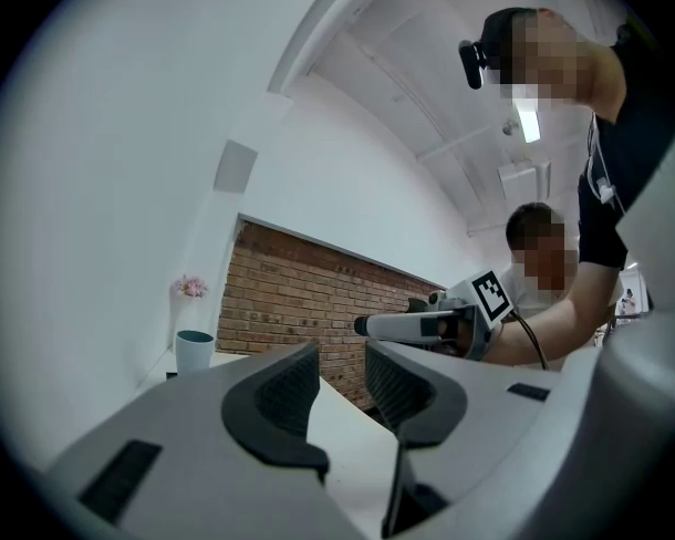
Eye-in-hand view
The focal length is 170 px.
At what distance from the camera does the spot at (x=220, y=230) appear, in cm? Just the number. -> 61
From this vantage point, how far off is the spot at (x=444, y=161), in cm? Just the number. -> 172
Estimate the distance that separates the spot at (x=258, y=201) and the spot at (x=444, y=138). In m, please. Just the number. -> 2.09
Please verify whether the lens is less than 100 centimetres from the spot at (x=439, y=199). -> No
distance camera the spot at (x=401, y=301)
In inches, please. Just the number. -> 60
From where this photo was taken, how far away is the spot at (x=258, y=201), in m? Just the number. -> 0.75
